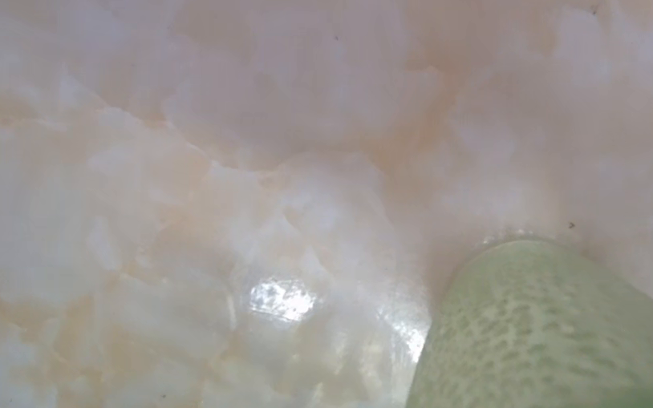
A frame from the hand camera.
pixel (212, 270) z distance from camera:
174 mm
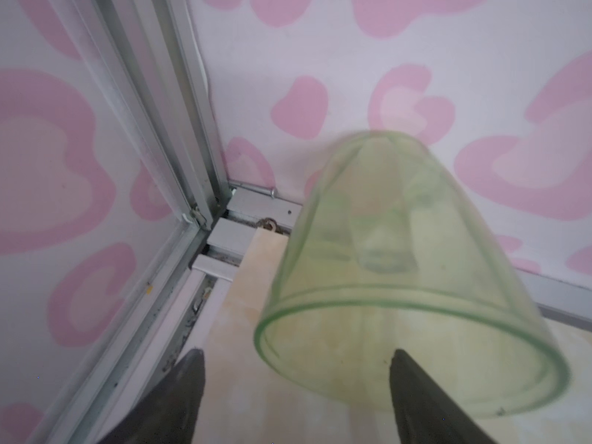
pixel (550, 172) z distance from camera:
123 mm
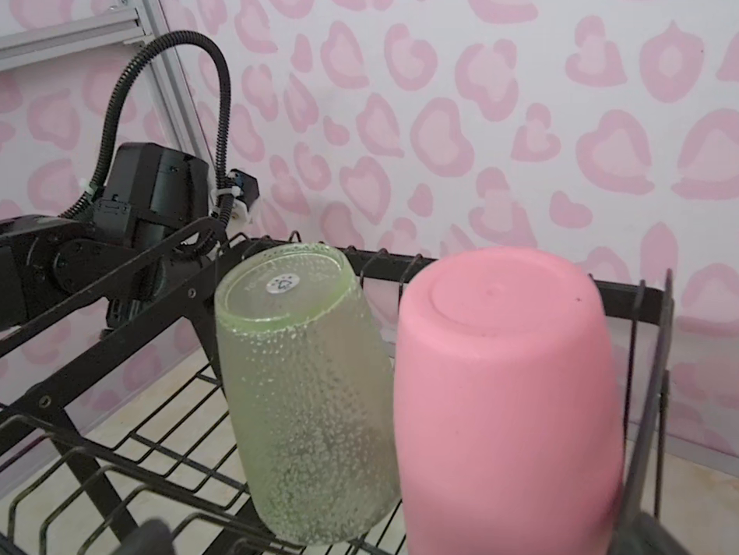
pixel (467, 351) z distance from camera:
137 mm
